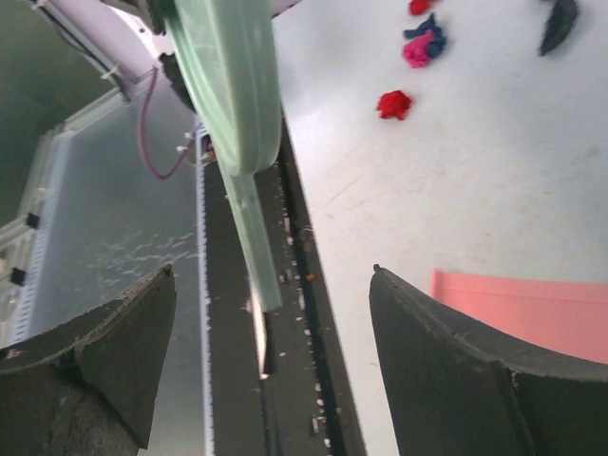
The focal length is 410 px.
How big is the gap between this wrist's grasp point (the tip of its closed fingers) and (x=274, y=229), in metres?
0.343

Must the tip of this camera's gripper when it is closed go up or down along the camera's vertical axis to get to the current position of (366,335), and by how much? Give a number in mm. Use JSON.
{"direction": "down", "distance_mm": 83}

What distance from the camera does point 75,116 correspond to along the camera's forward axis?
0.900m

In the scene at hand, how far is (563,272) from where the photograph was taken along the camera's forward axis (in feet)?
1.115

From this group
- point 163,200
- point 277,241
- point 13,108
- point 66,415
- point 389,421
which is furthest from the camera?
point 13,108

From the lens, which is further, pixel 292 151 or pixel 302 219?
pixel 292 151

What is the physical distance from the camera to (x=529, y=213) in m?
0.374

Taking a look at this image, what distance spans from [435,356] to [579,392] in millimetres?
42

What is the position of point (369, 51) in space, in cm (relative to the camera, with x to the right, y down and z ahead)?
(8.8, -24.2, 56.8)

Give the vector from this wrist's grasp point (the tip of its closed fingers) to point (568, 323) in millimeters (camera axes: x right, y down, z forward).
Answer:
(211, 55, 171)

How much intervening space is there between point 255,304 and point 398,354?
0.345 metres

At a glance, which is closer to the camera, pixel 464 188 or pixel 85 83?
pixel 464 188

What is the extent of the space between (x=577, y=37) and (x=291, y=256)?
14.70 inches

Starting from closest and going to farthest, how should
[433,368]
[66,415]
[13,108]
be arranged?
[66,415] < [433,368] < [13,108]

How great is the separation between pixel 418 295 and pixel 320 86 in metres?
0.507

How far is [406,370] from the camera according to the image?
0.110 metres

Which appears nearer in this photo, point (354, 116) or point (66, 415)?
point (66, 415)

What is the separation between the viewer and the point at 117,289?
559mm

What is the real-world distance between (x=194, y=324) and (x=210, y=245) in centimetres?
10.3

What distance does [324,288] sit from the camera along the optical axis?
1.421 feet

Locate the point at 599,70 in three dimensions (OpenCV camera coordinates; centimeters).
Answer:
(28.2, -15.1, 40.8)

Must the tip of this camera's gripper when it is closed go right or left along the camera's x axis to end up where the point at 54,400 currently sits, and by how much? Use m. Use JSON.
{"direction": "left", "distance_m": 0.029}

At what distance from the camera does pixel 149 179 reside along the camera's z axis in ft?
2.134

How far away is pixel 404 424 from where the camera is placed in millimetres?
112

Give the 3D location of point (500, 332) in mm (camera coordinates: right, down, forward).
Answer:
(44, 23, 94)

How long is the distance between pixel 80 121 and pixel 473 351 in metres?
0.992

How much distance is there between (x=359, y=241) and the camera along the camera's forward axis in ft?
1.423
